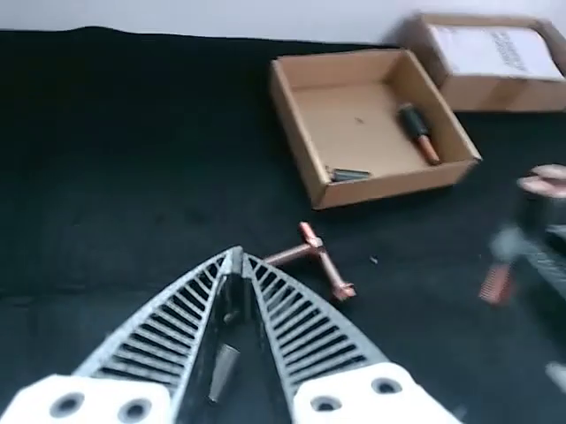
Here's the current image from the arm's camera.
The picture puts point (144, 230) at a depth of 0.309 m.
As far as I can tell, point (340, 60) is 0.398 m from the camera.
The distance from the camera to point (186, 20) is 0.416 m.
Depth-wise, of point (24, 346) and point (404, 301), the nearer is point (24, 346).
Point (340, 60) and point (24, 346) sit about 0.352 m from each other.
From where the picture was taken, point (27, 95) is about 0.357 m away.
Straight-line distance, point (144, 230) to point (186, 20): 0.236 m.
